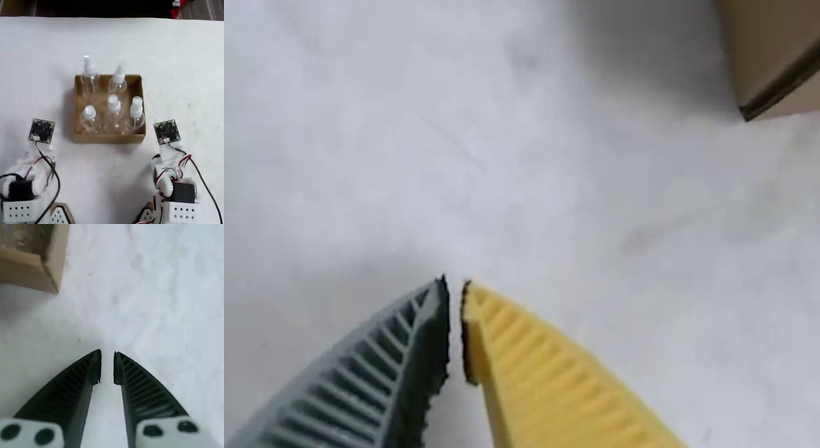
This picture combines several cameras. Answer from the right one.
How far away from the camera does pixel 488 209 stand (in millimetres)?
146

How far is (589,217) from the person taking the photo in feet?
0.48

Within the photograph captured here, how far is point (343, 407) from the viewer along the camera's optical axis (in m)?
0.10

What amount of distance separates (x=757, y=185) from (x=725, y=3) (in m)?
0.04

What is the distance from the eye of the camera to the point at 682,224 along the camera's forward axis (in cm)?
14.5

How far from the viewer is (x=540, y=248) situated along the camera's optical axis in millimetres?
145

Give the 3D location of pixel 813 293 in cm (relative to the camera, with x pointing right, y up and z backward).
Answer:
(6.3, -1.5, -14.5)

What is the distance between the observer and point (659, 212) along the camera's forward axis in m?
0.14

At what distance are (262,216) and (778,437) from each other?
125mm

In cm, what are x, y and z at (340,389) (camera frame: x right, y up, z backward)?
(-2.9, -2.6, -10.1)

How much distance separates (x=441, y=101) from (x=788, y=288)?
8.7 cm

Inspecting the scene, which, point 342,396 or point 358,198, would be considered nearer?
point 342,396

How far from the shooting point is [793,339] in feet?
0.47

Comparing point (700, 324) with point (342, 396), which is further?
point (700, 324)

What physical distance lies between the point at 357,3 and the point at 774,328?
119mm

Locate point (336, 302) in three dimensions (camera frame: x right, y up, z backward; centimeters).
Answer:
(-4.2, -1.8, -14.5)

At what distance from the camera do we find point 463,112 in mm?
145

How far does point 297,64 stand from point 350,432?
9.0 centimetres

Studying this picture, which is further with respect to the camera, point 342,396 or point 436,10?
point 436,10

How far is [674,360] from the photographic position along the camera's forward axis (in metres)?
0.14

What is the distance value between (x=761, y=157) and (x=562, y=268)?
5.1cm
